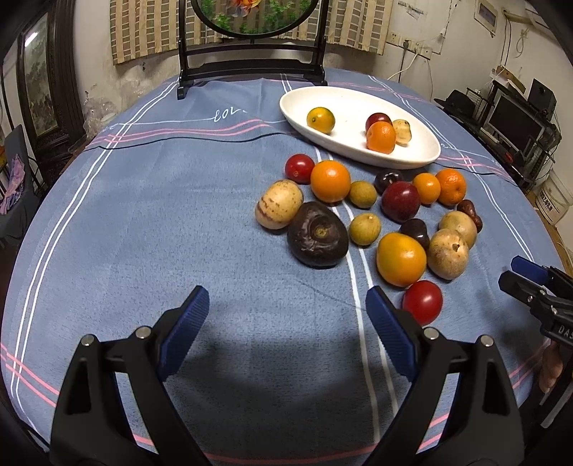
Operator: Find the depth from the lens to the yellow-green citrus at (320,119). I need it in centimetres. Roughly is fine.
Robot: 25 centimetres
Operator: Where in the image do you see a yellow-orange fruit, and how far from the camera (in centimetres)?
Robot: (400,258), 13 centimetres
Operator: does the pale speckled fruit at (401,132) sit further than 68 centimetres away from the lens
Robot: no
